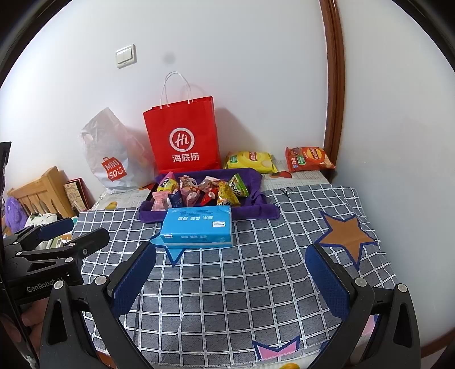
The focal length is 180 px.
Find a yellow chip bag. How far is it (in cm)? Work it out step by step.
Location: (250, 160)
Endpoints: (227, 157), (274, 164)
Size in pixels = sqrt((274 - 227)**2 + (164 - 157)**2) = 48 px
True size ~ 17.3 cm
Distance = focal length * true size / size in pixels = 180 * 17.3 / 48 = 64.9 cm
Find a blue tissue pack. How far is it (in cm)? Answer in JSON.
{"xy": [198, 227], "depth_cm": 36.0}
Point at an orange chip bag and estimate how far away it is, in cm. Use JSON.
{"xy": [308, 159], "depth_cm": 62.0}
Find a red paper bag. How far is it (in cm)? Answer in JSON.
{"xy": [182, 136], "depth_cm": 53.0}
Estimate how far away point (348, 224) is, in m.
0.387
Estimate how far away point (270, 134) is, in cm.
66.2
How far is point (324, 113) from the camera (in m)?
0.606
